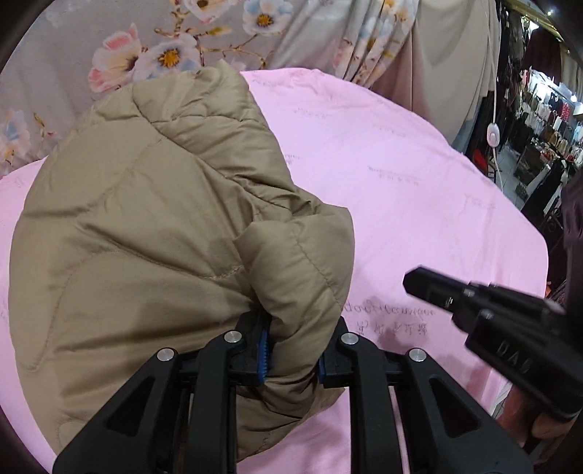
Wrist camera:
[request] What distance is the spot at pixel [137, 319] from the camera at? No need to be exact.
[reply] 4 in
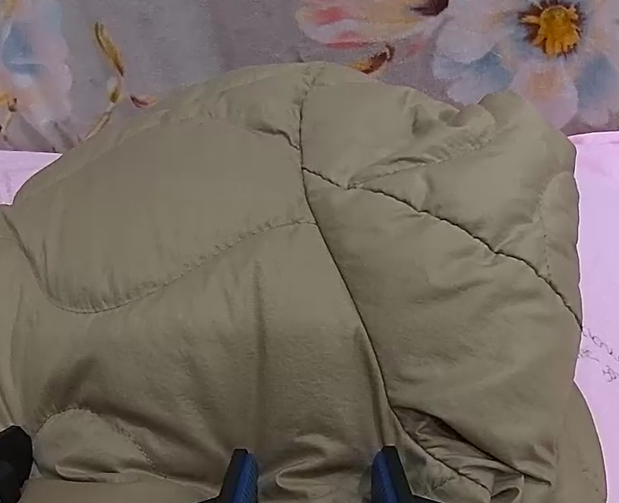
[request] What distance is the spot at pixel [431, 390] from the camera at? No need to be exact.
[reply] 4 in
